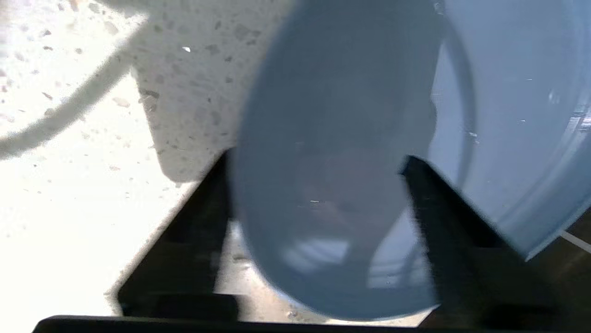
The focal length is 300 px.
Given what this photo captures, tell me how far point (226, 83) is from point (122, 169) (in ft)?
0.168

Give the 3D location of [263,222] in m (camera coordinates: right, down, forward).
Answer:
(-0.015, 0.024, 0.139)

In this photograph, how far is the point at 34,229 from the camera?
0.110 metres

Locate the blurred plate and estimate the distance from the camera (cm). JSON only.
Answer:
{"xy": [341, 152], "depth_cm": 14.0}

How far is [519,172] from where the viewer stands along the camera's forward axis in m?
0.169

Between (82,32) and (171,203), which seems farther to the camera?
(171,203)

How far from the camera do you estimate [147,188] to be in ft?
0.395

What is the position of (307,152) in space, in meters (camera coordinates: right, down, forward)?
(0.005, -0.008, 0.135)

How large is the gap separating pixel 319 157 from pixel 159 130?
2.65 inches

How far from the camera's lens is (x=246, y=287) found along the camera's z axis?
0.166 m

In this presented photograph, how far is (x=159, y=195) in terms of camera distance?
12.3 cm

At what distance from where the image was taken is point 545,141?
16.2 cm

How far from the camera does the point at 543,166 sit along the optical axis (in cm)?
16.7

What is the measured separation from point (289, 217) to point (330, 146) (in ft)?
0.129

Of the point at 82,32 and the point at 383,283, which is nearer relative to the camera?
the point at 82,32

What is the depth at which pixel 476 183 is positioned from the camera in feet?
0.558

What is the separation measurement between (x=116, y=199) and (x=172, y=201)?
0.068 feet

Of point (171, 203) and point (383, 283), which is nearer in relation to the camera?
point (171, 203)
